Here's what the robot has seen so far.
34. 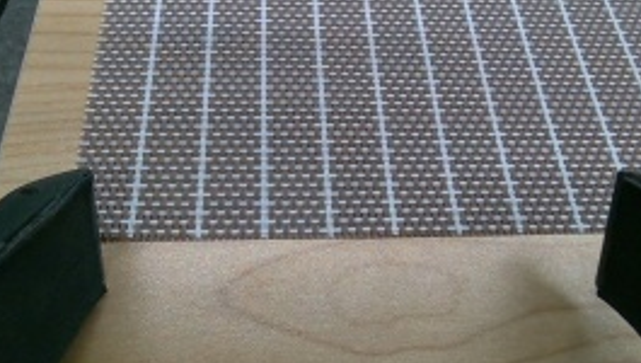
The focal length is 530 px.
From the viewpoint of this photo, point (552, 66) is one hundred twenty-seven millimetres away.
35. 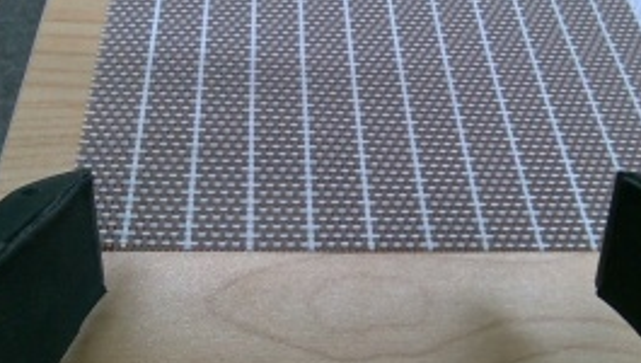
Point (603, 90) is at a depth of one hundred forty-three millimetres.
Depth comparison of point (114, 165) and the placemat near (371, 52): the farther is the placemat near (371, 52).
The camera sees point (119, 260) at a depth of one hundred seven millimetres.
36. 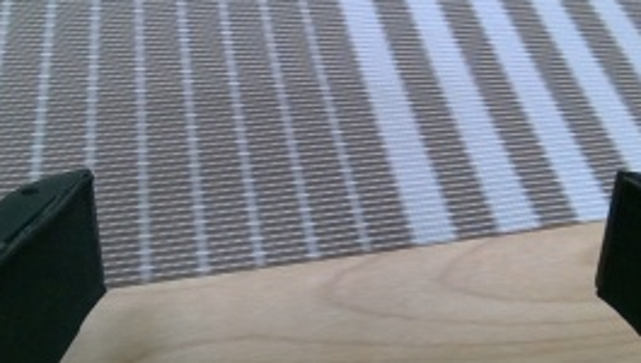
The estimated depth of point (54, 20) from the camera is one hundred fifty millimetres.
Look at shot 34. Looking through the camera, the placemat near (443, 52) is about one hundred twenty-six millimetres away.
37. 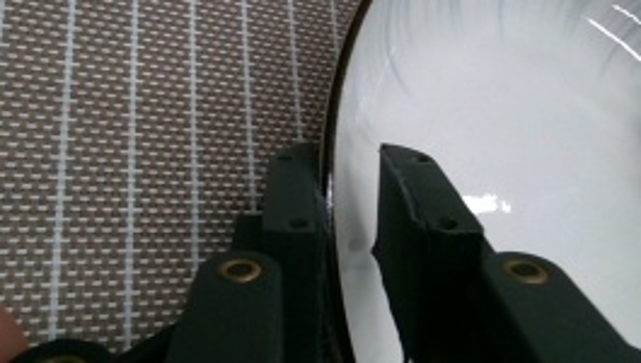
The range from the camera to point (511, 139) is one hundred forty-five millimetres.
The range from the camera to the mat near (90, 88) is one hundred three millimetres.
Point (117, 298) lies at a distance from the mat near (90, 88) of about forty-two millimetres.
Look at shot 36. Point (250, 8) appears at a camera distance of one hundred sixty-two millimetres.
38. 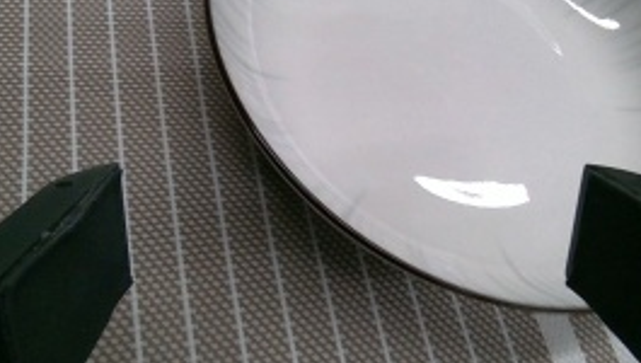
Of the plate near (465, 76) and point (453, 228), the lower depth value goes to point (453, 228).
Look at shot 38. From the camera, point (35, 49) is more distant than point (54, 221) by eighty-three millimetres.
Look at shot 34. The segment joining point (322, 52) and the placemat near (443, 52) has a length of twenty-nine millimetres.
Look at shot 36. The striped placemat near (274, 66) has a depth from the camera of one hundred fifty-one millimetres.
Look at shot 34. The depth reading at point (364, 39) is one hundred twenty-five millimetres.
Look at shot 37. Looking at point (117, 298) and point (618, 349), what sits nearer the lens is point (618, 349).
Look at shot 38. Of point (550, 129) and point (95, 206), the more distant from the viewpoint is point (550, 129).
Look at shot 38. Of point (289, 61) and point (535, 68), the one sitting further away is point (535, 68).
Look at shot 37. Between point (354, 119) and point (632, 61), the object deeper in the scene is point (632, 61).
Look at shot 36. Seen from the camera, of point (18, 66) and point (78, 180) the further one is point (18, 66).
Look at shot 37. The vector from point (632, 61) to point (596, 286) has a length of seventy-seven millimetres.
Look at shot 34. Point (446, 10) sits one hundred thirty-two millimetres from the camera.
